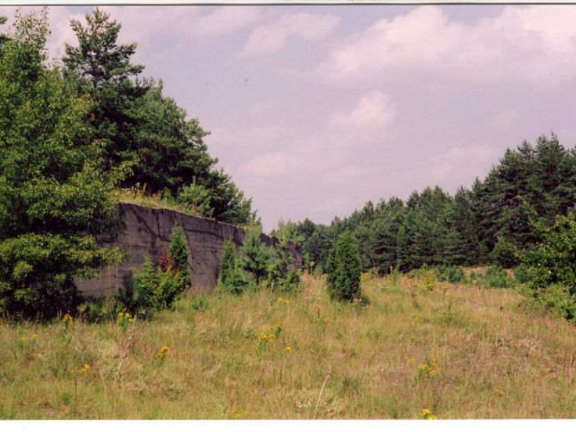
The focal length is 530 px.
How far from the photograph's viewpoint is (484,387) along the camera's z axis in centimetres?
692

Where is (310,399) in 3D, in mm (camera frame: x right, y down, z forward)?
(246, 2036, 5916)

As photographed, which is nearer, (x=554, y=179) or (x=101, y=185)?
(x=101, y=185)

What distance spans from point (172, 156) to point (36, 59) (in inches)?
487

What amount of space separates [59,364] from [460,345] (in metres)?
6.25

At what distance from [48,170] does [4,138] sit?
2.72 ft

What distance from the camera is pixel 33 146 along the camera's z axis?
27.8 ft

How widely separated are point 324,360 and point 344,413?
198cm

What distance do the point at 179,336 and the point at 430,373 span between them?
3.83 meters

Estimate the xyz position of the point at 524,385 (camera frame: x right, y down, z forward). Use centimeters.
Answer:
(309, 221, 701)

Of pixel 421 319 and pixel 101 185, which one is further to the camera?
pixel 421 319

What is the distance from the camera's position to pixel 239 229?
1896 centimetres

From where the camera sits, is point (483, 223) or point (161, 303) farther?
point (483, 223)

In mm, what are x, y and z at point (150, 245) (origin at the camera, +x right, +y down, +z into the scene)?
(-3588, 766, 13842)

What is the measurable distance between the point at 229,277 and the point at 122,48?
9911 millimetres

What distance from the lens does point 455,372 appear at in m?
7.44

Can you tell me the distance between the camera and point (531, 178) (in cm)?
3319

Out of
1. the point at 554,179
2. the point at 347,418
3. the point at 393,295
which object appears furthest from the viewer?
the point at 554,179

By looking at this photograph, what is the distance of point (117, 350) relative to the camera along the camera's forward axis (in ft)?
23.6

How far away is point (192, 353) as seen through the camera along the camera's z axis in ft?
25.1

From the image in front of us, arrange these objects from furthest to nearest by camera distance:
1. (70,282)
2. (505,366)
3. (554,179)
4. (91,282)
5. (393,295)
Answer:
1. (554,179)
2. (393,295)
3. (91,282)
4. (70,282)
5. (505,366)

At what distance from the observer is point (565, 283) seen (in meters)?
11.5

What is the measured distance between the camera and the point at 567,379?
7.35 m
